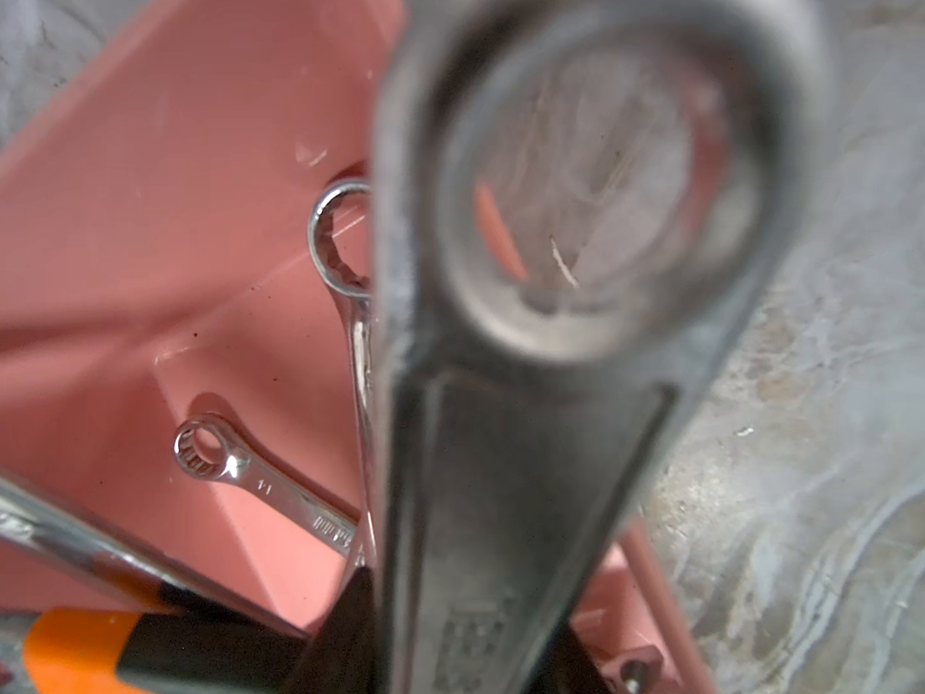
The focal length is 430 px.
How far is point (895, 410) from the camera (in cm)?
11.3
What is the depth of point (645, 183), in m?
0.120
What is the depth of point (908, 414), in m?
0.113
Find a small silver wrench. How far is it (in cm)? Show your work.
Pixel: (244, 468)
Edges: (177, 431), (354, 524)
Size in the image = √((354 − 177)² + (524 − 431)²) = 200 px
Real size ≈ 7.2 cm
Distance = focal length × real size / size in the image = 430 × 7.2 / 200 = 15.5 cm
